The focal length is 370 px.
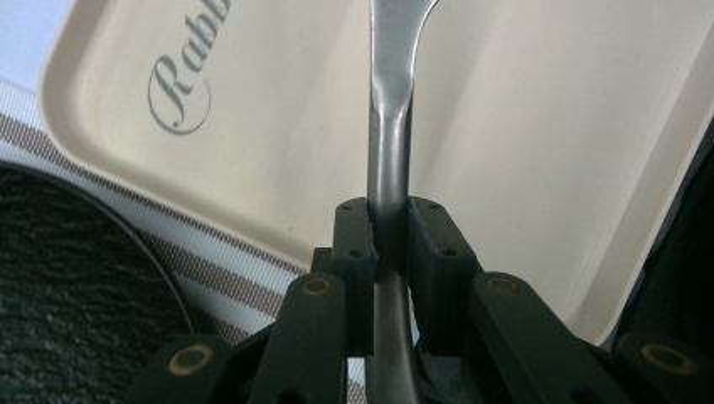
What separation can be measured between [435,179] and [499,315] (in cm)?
10.8

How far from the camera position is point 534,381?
0.160 feet

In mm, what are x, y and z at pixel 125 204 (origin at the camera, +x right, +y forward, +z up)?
(-107, 169, -1)

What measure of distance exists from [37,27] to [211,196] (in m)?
0.12

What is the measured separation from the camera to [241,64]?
0.545 ft

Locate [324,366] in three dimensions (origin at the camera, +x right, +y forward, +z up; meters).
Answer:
(-0.004, 0.052, -0.024)

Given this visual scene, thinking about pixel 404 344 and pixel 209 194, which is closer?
pixel 404 344

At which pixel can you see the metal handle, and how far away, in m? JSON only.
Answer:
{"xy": [388, 169], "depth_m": 0.092}

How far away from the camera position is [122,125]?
0.17 metres

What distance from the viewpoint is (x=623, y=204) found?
164 mm

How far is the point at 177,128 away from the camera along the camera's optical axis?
0.17 m

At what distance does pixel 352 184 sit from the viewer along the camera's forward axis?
16.6 centimetres

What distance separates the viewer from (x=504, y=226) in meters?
0.17

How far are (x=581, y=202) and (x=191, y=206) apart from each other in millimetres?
177

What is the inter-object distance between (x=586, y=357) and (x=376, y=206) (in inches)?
2.17

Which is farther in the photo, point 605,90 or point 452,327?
point 605,90

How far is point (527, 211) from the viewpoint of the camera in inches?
6.49
